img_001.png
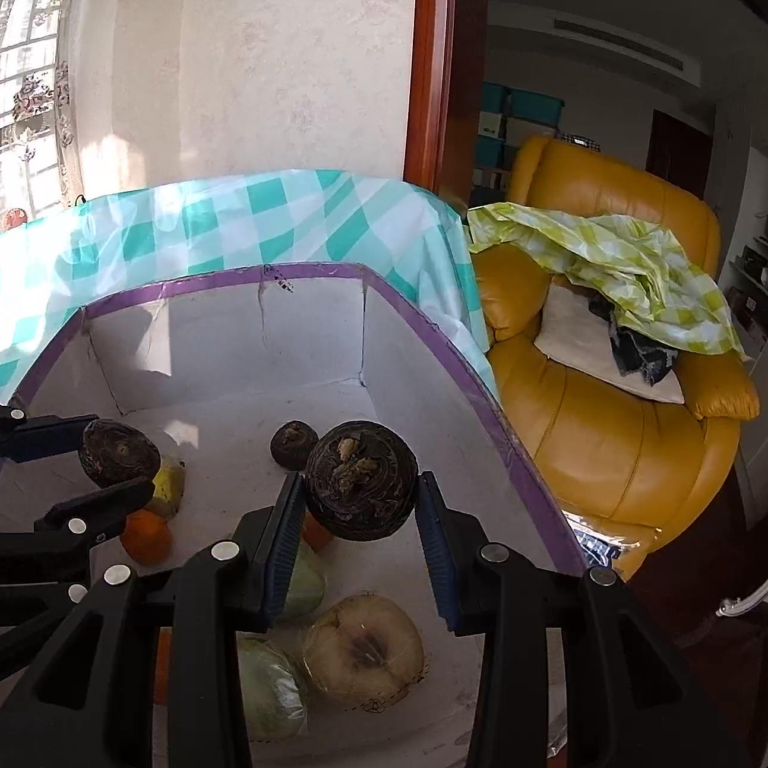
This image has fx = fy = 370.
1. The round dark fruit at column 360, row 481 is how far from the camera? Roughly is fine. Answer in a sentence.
The range from the camera to the round dark fruit at column 360, row 481 is 11 cm.
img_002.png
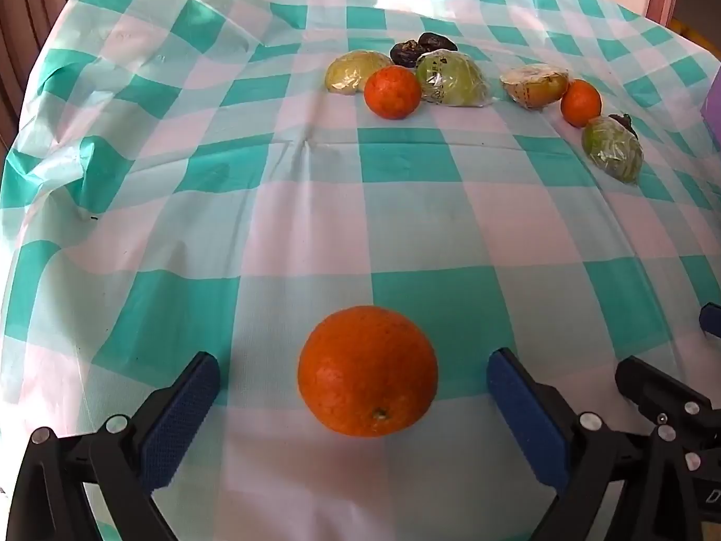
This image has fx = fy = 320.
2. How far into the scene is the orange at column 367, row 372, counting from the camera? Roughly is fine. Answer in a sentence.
As far as I can tell, the orange at column 367, row 372 is 9 cm from the camera.
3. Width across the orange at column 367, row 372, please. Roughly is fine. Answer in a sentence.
The orange at column 367, row 372 is approximately 4 cm in width.
